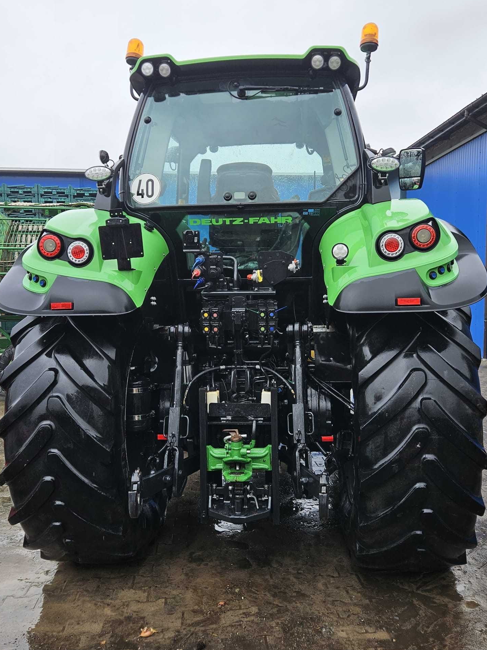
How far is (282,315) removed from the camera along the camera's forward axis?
3.06 m

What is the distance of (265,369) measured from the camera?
9.08 feet

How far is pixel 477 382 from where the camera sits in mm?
2246

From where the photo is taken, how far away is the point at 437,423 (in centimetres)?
217

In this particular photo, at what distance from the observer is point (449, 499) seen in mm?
2191

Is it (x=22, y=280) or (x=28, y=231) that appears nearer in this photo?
(x=22, y=280)

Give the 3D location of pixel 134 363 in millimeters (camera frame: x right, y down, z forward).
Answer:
(-587, 206, 2743)

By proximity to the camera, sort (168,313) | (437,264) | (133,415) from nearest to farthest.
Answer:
(437,264), (133,415), (168,313)

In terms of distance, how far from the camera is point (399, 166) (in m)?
2.59

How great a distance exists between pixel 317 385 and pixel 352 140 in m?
1.41

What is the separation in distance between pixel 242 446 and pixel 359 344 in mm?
783

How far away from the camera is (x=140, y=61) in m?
2.91

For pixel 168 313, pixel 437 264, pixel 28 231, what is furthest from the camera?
pixel 28 231

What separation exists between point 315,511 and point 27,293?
7.49ft

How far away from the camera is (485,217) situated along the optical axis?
10.7 m

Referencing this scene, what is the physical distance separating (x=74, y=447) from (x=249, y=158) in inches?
73.2

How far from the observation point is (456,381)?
7.25ft

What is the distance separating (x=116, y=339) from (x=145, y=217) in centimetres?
81

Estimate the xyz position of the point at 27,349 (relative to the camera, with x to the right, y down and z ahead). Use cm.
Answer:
(-103, 12, 243)

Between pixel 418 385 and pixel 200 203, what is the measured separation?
5.11 feet

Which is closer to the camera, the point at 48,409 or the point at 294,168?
the point at 48,409

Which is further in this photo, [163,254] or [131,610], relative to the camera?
[163,254]

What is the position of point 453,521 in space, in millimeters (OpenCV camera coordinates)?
(921, 859, 2219)
